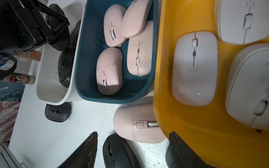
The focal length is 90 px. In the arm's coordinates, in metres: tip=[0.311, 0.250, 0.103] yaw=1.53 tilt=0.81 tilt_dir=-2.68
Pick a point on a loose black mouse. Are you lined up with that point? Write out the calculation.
Loose black mouse: pixel (117, 151)
Going straight down, the gripper lands at: (151, 126)
Error right in the image ≈ -0.066 m
Error up in the image ≈ -0.047 m
Image right, in the arm's axes = (cos(yaw), sin(yaw)) = (cos(1.53), sin(1.53)) = (0.041, 0.999)
Image up, in the arm's axes = (-sin(yaw), cos(yaw)) = (-0.999, 0.041)
Move = error right · image right + error up · image up = -0.066 · (0.041, 0.999) + (-0.047) · (-0.999, 0.041) = (0.044, -0.068) m
Target = tip + move = (0.311, 0.250) + (0.044, -0.068) = (0.355, 0.182) m
Length of the move = √(0.044² + (-0.068)²) = 0.081 m
Lined up (within 0.02 m)? 0.081 ≥ 0.02, so no
